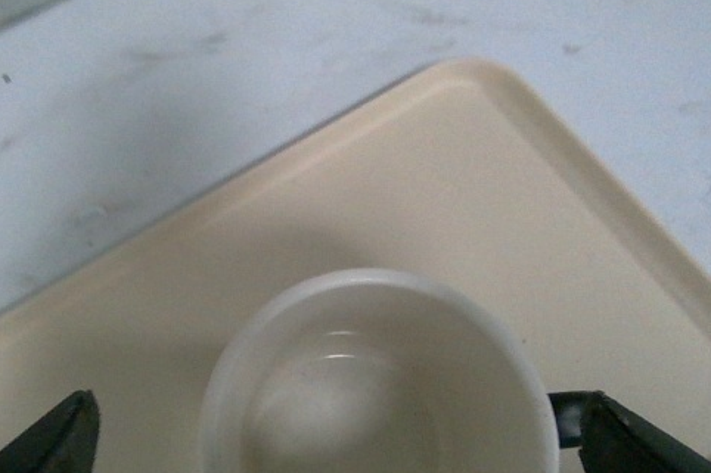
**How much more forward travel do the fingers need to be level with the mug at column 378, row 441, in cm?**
Around 9.3 cm

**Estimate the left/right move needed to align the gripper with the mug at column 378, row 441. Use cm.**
Right by 3.3 cm

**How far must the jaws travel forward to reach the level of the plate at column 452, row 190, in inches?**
Around 7.1 in

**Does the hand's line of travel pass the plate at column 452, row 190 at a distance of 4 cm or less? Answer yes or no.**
No

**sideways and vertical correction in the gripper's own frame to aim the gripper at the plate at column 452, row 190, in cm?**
Right by 7.5 cm; down by 3.5 cm

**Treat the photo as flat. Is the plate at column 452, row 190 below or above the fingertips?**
Above

